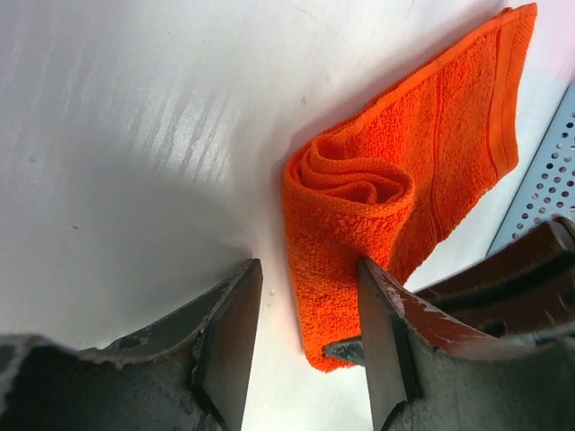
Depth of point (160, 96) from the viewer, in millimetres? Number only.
98
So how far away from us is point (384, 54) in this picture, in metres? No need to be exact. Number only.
0.16
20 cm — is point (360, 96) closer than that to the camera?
yes
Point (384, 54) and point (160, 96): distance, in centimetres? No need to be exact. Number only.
10
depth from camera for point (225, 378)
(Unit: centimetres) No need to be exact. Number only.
9
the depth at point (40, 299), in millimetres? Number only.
97
